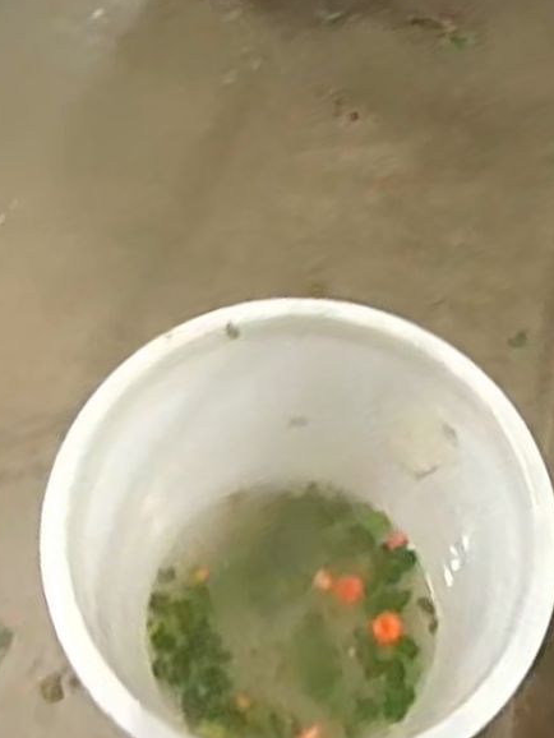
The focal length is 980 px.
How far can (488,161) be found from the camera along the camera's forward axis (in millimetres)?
2174

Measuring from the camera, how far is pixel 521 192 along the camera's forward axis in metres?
2.136

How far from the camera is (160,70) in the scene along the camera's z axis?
2217 mm

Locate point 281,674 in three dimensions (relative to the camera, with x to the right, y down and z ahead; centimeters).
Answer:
(0.8, 43.4, 144.7)

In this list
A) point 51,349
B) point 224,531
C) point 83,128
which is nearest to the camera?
point 224,531

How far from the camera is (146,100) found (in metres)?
2.174

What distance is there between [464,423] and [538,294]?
24.70 inches

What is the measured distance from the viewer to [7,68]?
2.142 m

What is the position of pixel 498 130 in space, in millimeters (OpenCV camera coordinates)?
(509, -547, 2192)

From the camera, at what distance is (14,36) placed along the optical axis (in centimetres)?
218.5

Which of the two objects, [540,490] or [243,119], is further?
[243,119]

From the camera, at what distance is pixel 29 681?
147.7cm

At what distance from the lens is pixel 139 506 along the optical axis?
1333mm

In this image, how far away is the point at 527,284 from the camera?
1.840 m

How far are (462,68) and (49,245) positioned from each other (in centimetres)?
103.5

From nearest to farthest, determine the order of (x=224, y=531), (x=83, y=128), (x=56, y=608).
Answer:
(x=56, y=608), (x=224, y=531), (x=83, y=128)

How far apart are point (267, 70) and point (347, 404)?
104.4 cm

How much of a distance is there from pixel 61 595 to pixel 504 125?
5.110ft

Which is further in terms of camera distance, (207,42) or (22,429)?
(207,42)

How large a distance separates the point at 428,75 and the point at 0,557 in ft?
4.618

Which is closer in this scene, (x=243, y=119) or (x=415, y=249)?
(x=415, y=249)

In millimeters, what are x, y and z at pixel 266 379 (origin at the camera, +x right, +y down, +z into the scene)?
(-16, 16, 1540)

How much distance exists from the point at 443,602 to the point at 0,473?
732mm
